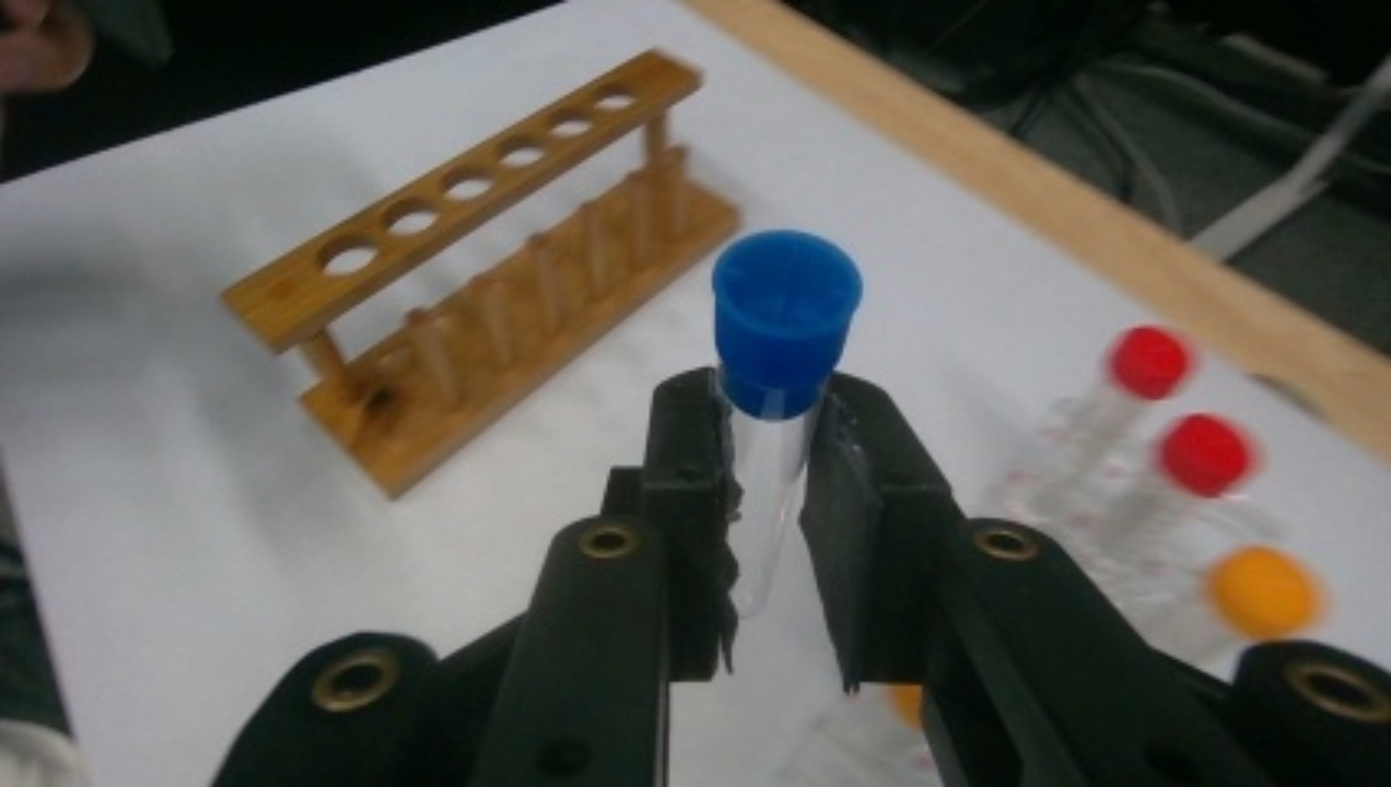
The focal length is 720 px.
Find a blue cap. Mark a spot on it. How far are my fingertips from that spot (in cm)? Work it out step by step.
Where the fingertips would meet: at (750, 434), depth: about 11.2 cm
Blue cap: at (788, 286), depth: about 7.0 cm
Forward = object depth - fingertip depth = 7.0 - 11.2 = -4.2 cm
Right of the fingertips: about 0.0 cm
Down from the fingertips: about -1.7 cm
Straight-line distance = sqrt(forward^2 + right^2 + down^2) = sqrt((-4.2)^2 + 0.0^2 + (-1.7)^2) = 4.5 cm
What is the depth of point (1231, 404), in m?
0.35
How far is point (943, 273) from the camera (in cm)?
39.9
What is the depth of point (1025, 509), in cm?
23.6
